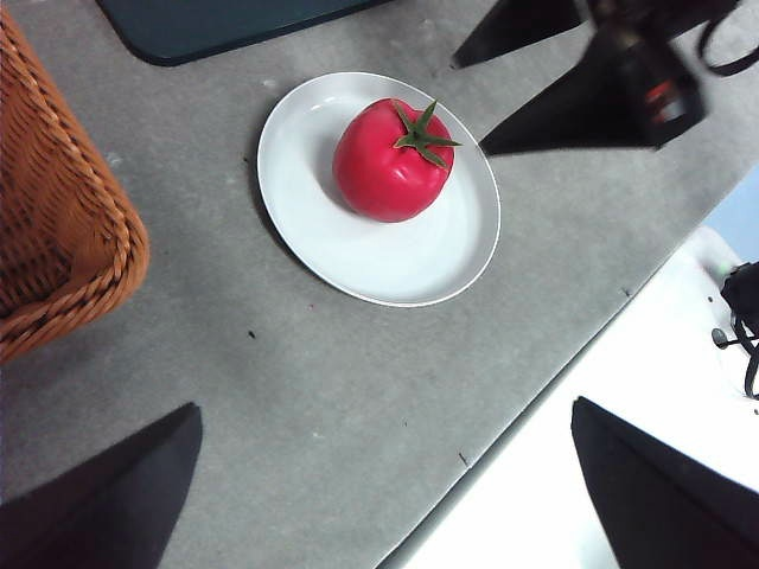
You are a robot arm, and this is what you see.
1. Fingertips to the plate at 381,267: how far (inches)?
10.2 in
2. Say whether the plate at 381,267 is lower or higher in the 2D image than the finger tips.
higher
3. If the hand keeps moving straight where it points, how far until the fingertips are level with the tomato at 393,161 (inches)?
9.5 in
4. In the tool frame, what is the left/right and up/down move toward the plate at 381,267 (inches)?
left 0.2 in and down 2.0 in
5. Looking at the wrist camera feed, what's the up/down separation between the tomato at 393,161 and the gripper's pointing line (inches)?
up 1.0 in
